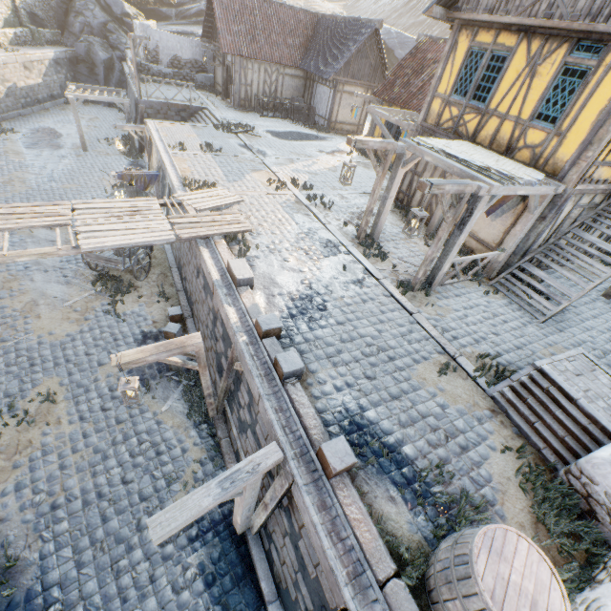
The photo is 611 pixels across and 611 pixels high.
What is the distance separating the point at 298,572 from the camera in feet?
15.9

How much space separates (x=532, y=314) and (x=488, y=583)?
7.67 metres

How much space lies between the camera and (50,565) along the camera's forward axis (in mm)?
5543

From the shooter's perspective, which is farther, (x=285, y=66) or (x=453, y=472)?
(x=285, y=66)

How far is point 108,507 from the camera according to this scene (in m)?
6.32

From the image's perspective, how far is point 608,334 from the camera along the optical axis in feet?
28.3

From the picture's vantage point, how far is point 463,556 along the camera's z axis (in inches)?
124

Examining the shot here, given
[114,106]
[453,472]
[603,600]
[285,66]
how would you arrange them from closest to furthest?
[603,600] < [453,472] < [285,66] < [114,106]

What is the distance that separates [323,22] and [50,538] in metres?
29.8

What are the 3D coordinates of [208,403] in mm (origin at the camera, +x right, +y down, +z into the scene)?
(-2303, 2326, 7262)

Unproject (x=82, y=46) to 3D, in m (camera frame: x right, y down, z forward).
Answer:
(-18.93, -22.01, 25.94)

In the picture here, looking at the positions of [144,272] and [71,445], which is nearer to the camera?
[71,445]

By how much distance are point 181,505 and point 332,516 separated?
1.93 m

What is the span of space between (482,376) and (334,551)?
14.6 ft

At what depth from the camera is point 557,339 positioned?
800 cm

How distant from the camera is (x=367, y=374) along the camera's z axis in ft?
19.5

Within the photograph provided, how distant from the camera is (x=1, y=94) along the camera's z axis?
2022 centimetres

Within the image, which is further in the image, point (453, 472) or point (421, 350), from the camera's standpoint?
point (421, 350)

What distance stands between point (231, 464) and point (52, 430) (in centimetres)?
434

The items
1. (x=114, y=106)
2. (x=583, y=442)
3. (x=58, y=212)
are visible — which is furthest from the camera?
(x=114, y=106)

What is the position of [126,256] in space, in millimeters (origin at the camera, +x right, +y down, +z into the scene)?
(-6464, -1775, 11031)

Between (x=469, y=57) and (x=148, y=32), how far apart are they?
78.1 ft

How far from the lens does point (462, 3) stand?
9203 millimetres
